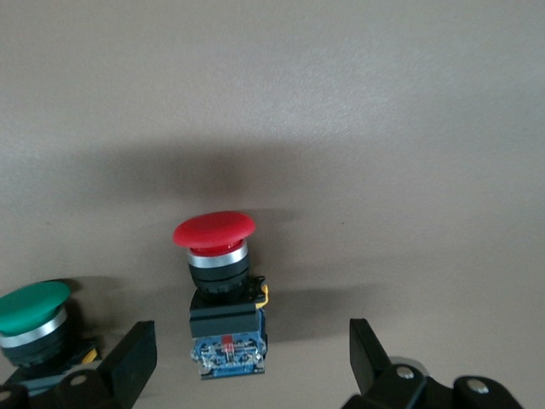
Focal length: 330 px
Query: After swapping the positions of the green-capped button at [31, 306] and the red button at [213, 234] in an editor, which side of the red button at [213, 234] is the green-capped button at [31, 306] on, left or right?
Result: right
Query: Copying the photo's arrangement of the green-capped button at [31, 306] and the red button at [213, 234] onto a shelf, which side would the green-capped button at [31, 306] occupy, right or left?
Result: left
